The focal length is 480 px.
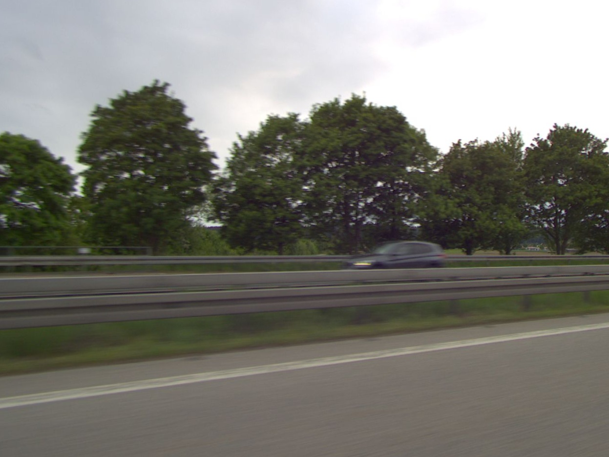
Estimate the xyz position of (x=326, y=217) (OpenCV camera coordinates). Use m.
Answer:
(1.56, -0.71, 32.67)

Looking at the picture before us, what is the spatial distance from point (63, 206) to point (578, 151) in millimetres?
42147

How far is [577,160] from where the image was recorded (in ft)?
124

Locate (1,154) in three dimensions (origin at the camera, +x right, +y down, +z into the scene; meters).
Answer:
(-20.06, -4.73, 34.97)

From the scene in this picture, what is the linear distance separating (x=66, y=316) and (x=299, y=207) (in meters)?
23.9

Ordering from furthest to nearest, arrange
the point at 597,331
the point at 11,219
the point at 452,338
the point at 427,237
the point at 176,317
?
the point at 427,237 > the point at 11,219 > the point at 597,331 > the point at 452,338 > the point at 176,317

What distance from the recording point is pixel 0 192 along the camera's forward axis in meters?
35.4

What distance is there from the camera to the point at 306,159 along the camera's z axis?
109ft

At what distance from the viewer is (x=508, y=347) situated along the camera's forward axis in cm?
647

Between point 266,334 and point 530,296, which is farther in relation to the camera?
point 530,296

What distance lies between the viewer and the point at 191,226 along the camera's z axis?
90.4 ft

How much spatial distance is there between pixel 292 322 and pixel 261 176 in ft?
81.0

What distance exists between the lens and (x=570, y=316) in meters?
8.85

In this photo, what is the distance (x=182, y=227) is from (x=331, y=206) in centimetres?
1059

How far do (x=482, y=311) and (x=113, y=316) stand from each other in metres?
6.60

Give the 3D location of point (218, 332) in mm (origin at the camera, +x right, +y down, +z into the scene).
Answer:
(-1191, 1411, 6945)

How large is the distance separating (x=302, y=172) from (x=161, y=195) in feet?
25.3

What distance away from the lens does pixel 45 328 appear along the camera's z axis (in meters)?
5.87

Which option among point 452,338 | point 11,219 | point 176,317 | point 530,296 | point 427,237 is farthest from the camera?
point 427,237

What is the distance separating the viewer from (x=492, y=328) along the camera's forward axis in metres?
7.87

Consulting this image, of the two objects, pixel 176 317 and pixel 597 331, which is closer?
pixel 176 317

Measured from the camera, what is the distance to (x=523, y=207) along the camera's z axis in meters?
40.7
